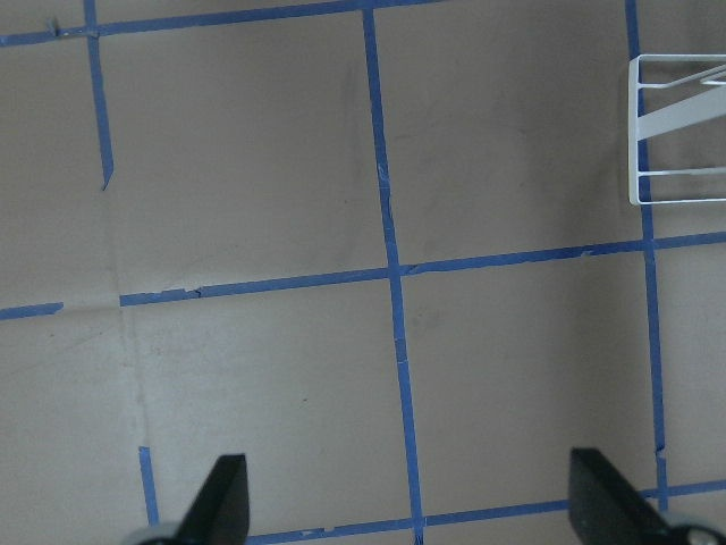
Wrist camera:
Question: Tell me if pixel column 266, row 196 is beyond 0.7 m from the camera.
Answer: No.

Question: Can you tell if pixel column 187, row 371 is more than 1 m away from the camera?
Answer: No.

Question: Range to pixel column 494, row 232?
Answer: 0.482 m.

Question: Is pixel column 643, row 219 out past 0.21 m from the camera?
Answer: Yes.

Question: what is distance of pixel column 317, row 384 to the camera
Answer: 0.487 m.

